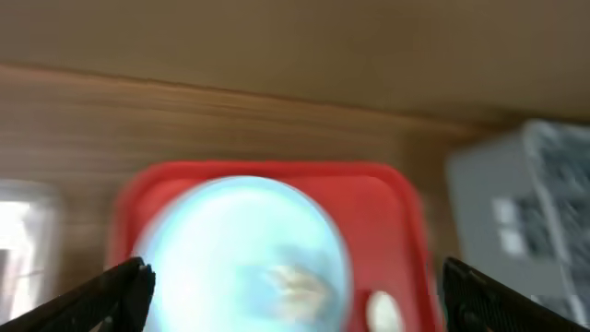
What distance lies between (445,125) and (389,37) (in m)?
0.20

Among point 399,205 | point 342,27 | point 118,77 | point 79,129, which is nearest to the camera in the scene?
point 342,27

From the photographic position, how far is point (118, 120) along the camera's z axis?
0.29 metres

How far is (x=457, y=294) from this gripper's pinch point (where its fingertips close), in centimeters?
4.8

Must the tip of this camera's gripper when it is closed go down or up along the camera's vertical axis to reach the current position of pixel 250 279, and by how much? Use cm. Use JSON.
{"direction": "down", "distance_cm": 7.0}

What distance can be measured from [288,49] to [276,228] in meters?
0.17

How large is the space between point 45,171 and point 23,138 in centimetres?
3.6

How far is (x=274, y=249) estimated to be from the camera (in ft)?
0.94

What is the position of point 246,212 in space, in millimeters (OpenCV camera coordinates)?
(-47, 44, 287)

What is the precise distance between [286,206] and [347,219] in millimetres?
72

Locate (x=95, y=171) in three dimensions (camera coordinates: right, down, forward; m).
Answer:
(-0.180, 0.004, 0.267)

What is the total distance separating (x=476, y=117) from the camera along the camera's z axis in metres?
0.41

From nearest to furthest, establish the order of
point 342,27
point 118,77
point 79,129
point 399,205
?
point 342,27 → point 79,129 → point 118,77 → point 399,205

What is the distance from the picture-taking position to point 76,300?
2.58 inches

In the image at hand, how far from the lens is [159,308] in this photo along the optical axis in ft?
0.81

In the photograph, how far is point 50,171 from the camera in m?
0.26

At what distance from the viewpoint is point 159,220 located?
265mm

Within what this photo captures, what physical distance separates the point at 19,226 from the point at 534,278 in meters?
0.45

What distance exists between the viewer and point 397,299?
12.27 inches

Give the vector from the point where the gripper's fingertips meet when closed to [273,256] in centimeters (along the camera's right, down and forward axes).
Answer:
(-2.0, 5.2, 19.0)

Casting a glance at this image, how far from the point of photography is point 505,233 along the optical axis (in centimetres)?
30.8

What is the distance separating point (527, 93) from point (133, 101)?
43.9cm

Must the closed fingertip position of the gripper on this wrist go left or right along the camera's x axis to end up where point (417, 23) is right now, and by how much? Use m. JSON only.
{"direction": "right", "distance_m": 0.099}

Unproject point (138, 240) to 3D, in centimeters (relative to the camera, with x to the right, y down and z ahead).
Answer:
(-13.7, 6.4, 25.9)

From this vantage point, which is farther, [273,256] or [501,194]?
[501,194]

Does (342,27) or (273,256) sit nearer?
(342,27)
